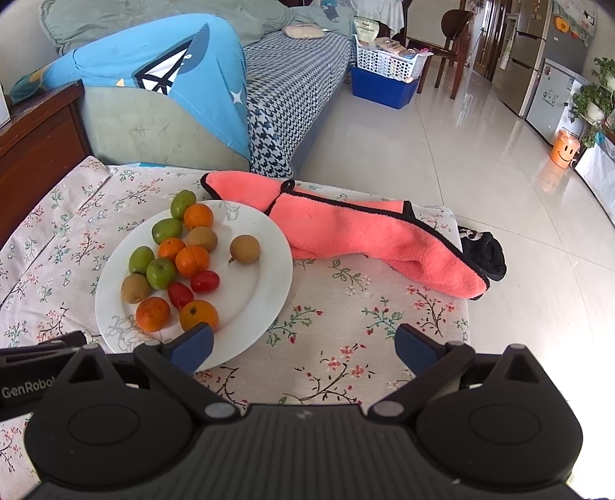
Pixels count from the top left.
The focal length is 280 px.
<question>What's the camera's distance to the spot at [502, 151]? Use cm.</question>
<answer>approx. 128.4 centimetres</answer>
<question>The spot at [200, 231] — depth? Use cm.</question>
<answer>approx. 26.8 centimetres</answer>
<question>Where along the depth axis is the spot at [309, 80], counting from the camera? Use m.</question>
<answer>approx. 0.745 metres</answer>
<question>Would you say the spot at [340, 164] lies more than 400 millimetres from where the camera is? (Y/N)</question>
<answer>Y</answer>
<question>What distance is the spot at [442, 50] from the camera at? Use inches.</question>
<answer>approx. 58.0 inches</answer>
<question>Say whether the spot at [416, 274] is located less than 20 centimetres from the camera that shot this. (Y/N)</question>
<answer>N</answer>
